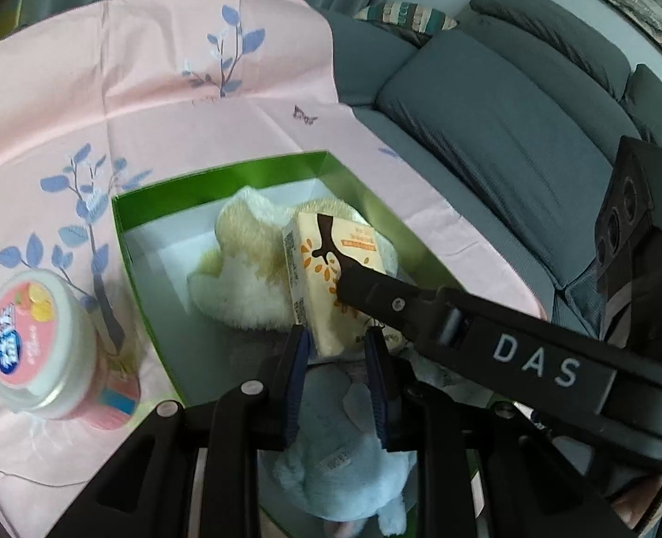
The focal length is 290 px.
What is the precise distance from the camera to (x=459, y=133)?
0.531 m

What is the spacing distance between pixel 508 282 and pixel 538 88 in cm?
53.1

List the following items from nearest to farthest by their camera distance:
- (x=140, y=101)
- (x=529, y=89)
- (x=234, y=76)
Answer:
1. (x=140, y=101)
2. (x=234, y=76)
3. (x=529, y=89)

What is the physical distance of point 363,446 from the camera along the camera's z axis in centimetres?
10.3

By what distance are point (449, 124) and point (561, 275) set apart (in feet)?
1.428

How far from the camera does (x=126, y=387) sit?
5.20 inches

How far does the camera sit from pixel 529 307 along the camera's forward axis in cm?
37.4

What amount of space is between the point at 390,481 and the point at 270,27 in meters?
0.616

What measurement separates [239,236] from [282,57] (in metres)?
0.459

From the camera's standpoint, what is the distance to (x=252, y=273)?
6.19 inches

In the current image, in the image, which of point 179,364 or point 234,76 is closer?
point 179,364

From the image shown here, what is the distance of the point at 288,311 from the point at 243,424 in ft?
0.292

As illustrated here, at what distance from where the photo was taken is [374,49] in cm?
57.8

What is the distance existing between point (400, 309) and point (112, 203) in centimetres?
18.2

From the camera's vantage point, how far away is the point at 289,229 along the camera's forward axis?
0.138m

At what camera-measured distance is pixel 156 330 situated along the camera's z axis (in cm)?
17.5

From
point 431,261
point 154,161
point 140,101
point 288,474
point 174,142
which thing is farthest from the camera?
point 140,101

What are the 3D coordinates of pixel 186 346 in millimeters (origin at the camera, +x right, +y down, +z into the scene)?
(-103, 55, 178)

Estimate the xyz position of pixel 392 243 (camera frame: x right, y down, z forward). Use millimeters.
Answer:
(53, -22, 240)

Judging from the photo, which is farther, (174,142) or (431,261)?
(174,142)

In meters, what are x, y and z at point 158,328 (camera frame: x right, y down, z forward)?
(-0.126, 0.044, 0.176)

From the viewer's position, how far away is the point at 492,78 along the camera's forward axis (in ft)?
1.608

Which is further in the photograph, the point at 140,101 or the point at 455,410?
the point at 140,101
